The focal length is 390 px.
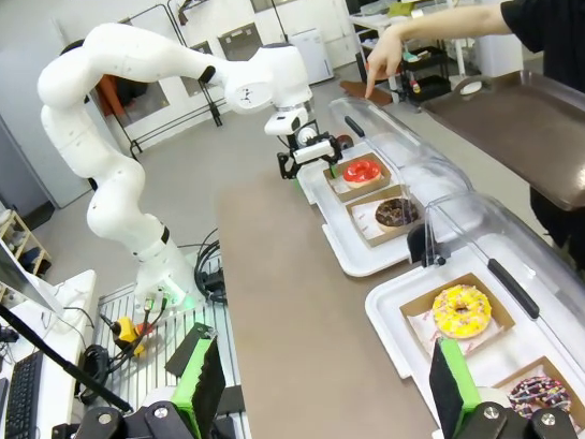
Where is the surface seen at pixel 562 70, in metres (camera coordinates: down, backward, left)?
(-0.245, -0.488, -0.425)

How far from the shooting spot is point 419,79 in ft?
9.832

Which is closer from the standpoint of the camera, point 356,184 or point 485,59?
point 356,184

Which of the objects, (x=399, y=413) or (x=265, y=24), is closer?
(x=399, y=413)

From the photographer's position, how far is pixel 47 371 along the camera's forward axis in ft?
2.996

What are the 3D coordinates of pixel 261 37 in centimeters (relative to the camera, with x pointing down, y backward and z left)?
(-185.4, -369.1, 32.6)

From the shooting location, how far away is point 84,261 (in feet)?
8.827

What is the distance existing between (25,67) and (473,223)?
13.374ft

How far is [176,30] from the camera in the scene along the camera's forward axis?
338.6 centimetres

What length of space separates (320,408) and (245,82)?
0.615m

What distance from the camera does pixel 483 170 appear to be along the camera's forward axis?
215.9cm

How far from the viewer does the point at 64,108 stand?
2.355 ft

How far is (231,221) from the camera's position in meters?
1.010

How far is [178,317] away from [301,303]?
0.443 meters

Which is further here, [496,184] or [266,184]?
[496,184]

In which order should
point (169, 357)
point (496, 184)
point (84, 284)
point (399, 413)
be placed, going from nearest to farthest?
point (399, 413)
point (169, 357)
point (84, 284)
point (496, 184)

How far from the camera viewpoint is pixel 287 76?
2.470ft

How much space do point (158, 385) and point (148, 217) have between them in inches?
16.68

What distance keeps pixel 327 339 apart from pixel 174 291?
52.7 centimetres

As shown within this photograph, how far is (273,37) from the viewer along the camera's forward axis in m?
3.695

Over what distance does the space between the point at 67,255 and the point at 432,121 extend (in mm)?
3079

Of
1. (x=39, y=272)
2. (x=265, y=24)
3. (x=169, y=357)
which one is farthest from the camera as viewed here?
(x=265, y=24)

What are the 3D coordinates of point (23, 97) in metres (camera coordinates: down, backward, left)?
(-1.261, -3.157, 2.703)
